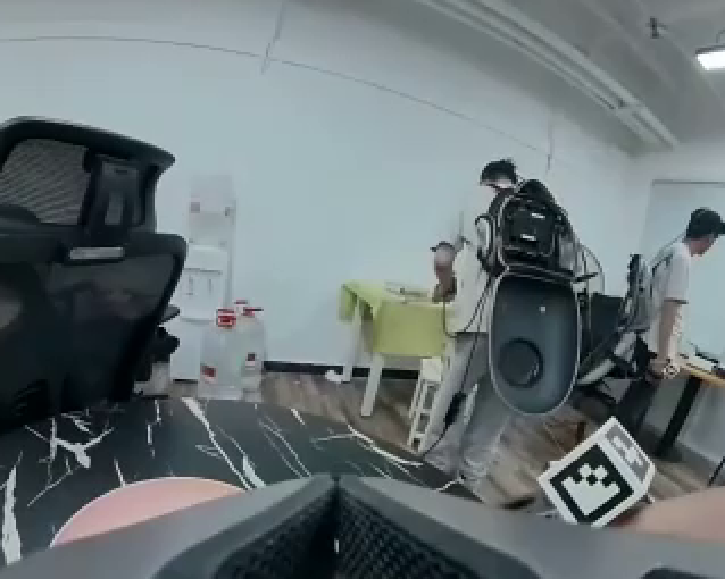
- Does the camera see the spot at (617, 182) at a greater distance than the spot at (196, 271)? Return a boolean.
= true
- Does the camera see the spot at (221, 432) at a greater distance than the spot at (173, 196)? Return a boolean.
= false
- Does the camera see the spot at (610, 269) at a greater distance than the spot at (121, 225)? Return a boolean.
= true
- What's the camera depth reading for the spot at (351, 393)? Use cm.
= 225
